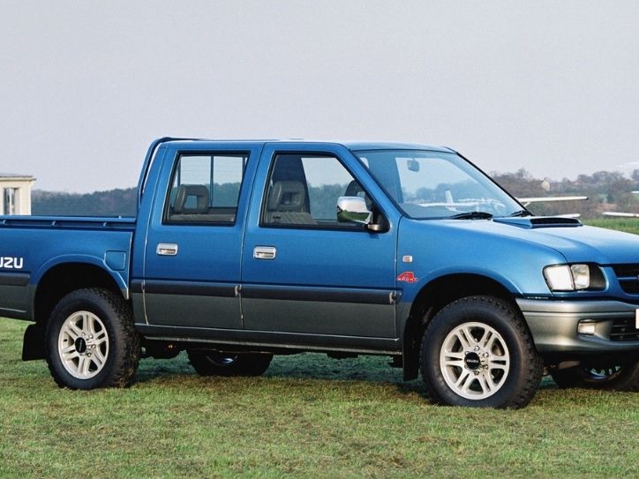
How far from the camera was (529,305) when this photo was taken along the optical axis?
8.82 m

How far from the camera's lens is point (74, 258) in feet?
34.5

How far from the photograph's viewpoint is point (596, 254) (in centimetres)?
890

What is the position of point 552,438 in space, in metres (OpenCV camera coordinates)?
(1.36, 1.16, 7.95)

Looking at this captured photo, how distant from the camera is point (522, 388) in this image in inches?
351

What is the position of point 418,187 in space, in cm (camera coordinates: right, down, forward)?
(71, -37, 980)

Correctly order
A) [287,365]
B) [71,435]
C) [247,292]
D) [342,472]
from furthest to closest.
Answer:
[287,365], [247,292], [71,435], [342,472]

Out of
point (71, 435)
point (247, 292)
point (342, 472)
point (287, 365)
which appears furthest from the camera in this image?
point (287, 365)

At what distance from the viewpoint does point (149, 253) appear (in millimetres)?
10248

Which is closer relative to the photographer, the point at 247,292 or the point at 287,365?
the point at 247,292

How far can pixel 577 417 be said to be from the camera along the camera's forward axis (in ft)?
29.0

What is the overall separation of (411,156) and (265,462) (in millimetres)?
3544

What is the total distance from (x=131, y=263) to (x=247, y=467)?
3.55 m

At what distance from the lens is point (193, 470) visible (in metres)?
7.02

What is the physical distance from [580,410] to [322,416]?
5.71 feet

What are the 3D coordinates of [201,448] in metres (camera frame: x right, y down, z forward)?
(-0.66, 1.18, 7.70)

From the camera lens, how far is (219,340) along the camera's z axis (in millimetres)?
10033

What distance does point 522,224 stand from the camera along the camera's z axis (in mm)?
9377

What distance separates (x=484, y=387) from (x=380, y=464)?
2.11 m

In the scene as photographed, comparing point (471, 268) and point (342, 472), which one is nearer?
point (342, 472)

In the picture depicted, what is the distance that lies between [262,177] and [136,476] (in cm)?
350

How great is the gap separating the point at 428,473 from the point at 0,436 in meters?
2.78
